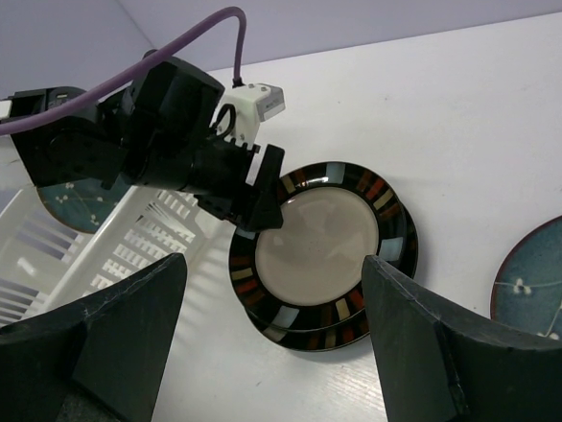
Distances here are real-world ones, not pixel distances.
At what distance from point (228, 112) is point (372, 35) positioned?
1.344 feet

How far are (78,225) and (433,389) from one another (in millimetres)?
617

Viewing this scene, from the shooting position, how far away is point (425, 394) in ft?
0.264

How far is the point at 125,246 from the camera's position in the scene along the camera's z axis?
0.474 m

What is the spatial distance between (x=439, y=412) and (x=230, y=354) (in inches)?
16.39

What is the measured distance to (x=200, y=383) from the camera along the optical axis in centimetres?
45.2

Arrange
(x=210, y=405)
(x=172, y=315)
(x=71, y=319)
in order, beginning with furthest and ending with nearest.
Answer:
(x=210, y=405) > (x=172, y=315) > (x=71, y=319)

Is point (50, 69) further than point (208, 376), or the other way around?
point (50, 69)

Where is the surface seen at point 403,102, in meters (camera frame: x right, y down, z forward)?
(0.180, -0.160, 0.551)

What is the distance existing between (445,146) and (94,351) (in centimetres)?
47.7

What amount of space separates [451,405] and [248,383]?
396mm

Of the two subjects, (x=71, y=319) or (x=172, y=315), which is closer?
(x=71, y=319)

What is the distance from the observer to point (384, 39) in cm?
65.8

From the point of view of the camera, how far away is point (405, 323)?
94 mm

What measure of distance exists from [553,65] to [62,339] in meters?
0.586

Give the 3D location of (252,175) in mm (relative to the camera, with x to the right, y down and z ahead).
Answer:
(-31, -38, 411)

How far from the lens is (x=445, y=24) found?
0.591 m

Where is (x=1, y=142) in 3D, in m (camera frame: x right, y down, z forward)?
(-0.195, -0.048, 0.263)

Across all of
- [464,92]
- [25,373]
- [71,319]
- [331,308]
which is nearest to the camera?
[25,373]

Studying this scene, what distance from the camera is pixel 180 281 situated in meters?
0.145

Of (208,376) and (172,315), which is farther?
(208,376)

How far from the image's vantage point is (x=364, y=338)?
1.279ft

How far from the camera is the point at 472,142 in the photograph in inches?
18.03
